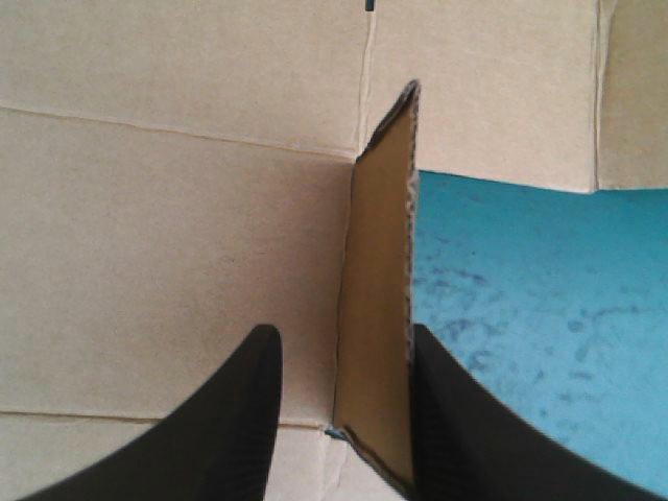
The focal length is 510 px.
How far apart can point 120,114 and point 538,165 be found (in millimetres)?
167

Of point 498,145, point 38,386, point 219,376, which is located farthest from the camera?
point 498,145

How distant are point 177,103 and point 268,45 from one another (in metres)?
0.042

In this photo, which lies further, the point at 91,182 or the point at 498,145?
the point at 498,145

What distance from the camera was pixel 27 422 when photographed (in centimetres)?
16.8

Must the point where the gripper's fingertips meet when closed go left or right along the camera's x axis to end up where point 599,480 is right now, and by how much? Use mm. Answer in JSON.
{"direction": "right", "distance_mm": 31}

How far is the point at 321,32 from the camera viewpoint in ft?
0.677

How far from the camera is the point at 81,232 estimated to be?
0.582 feet

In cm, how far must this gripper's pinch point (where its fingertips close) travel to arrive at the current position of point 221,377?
3.7

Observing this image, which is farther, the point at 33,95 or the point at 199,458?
the point at 33,95

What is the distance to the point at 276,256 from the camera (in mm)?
192

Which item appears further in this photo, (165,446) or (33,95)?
(33,95)

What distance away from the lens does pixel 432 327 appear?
0.201 m

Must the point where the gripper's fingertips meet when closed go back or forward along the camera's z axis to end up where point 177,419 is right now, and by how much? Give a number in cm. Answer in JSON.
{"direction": "back", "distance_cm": 4.2}

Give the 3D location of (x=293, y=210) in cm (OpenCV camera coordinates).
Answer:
(-1.5, -0.6, 19.5)

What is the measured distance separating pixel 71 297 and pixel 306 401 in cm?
8.9

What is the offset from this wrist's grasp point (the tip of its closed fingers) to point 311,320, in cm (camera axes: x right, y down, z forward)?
(-0.9, 0.3, 6.9)

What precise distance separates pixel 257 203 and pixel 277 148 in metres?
0.022

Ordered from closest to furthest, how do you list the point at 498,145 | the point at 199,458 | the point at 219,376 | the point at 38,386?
the point at 199,458, the point at 219,376, the point at 38,386, the point at 498,145

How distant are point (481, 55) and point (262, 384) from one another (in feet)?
0.585

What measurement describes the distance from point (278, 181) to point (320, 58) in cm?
5.3

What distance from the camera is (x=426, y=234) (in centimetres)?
20.5

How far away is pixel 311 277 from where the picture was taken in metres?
0.193

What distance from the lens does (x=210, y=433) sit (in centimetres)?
7.5

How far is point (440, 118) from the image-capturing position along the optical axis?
213 mm

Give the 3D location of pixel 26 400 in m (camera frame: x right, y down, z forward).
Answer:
(-0.099, 0.056, 0.169)

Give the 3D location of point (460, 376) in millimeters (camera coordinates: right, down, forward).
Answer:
(23, 27, 94)
